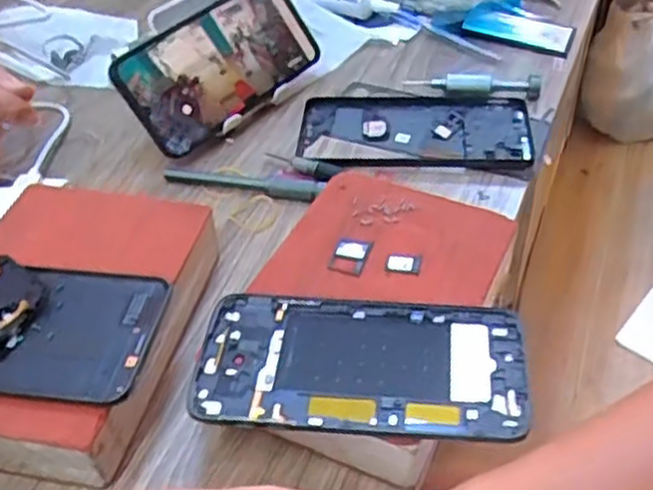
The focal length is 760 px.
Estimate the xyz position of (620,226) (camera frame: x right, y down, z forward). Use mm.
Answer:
(607, -39, 1530)

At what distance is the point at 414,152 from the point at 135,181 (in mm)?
192

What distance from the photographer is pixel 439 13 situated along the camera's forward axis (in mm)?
653

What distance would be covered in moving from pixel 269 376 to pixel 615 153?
1.525m

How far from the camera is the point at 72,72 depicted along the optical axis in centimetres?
61.8

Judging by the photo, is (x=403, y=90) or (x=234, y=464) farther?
(x=403, y=90)

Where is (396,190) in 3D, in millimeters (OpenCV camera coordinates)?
(41, -32, 446)

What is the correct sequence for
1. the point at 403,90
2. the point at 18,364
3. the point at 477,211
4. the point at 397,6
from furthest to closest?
the point at 397,6 → the point at 403,90 → the point at 477,211 → the point at 18,364

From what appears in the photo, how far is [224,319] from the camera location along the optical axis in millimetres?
376

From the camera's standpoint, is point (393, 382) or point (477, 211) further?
point (477, 211)

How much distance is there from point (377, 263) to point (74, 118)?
12.30 inches

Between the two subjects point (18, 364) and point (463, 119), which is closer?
point (18, 364)

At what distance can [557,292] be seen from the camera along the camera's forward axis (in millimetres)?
1376

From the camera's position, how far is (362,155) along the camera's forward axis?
531mm

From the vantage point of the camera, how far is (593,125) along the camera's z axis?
1653 mm

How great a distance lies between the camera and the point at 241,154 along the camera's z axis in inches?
21.53

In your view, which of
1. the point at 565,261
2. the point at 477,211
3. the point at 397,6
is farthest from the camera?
the point at 565,261

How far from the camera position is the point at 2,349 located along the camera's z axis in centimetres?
37.2

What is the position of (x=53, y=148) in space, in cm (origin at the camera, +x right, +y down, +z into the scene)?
(-19.9, -7.1, 56.9)

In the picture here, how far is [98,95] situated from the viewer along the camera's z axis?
1.978ft

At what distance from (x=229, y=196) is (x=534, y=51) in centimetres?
29.0

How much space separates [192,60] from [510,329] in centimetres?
30.5

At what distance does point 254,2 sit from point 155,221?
0.716ft
